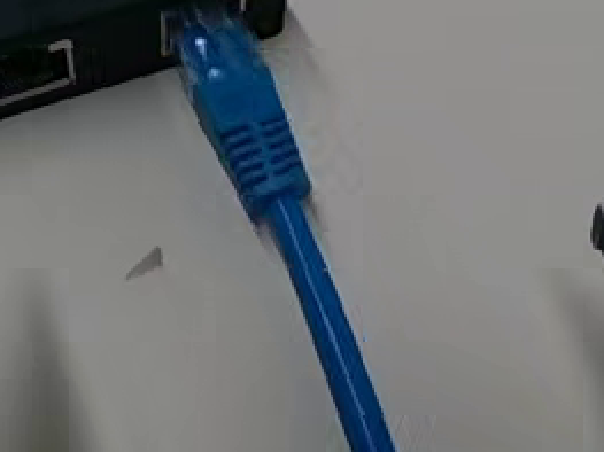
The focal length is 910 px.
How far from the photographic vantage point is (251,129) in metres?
0.132

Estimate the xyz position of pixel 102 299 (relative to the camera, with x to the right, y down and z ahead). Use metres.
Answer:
(-0.028, 0.010, 0.127)

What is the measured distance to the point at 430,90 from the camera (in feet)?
0.494

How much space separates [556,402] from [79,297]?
0.215ft

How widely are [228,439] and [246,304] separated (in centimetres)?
1.9

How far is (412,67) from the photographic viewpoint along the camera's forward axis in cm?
15.3

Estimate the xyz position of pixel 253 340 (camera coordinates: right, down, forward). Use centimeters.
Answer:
(-0.7, 1.6, 12.6)

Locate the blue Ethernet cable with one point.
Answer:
(322, 297)

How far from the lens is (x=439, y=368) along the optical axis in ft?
0.412

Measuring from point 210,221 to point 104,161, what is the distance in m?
0.020

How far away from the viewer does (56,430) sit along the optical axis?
117mm

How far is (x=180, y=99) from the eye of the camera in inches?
5.74

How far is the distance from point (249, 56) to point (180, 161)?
0.020 m

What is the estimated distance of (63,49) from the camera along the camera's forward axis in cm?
13.3

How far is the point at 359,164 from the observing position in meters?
0.142
